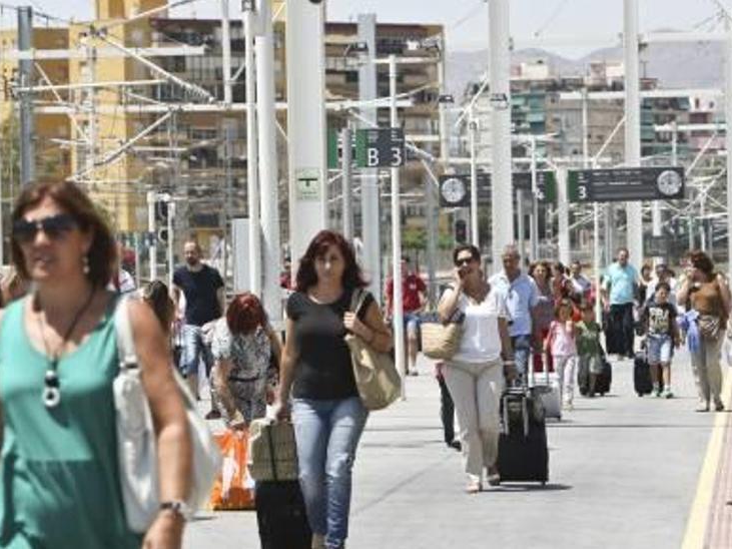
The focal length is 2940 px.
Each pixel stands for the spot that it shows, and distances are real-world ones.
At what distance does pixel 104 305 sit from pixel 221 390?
9.36m

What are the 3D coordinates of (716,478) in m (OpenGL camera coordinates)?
(2.42, -1.41, -20.30)

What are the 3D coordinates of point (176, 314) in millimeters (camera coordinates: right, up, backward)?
(-1810, -378, -28167)

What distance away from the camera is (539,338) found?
26.2 meters

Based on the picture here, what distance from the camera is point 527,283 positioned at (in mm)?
23290

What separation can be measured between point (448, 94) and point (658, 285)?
57.4 feet

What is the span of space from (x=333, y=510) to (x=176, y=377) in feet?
21.6

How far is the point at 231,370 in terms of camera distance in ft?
54.3

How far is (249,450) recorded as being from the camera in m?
14.4

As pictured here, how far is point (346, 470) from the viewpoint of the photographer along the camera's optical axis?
13.6 metres

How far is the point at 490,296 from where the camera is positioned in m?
18.8

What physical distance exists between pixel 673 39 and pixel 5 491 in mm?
55668

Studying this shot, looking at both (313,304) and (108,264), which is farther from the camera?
(313,304)

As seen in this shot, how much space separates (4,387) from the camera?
284 inches

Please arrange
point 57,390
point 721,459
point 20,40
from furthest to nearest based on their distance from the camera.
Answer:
point 20,40 > point 721,459 > point 57,390

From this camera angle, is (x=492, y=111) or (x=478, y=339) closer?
(x=478, y=339)

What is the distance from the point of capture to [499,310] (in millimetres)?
19074

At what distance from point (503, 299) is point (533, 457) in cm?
229

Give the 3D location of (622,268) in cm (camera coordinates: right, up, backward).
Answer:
(369, 8, -4239)

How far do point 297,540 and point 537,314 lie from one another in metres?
10.2

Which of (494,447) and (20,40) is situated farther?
(20,40)

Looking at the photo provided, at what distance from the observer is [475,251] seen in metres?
18.8

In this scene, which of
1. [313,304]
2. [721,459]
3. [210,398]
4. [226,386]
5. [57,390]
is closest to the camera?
[57,390]
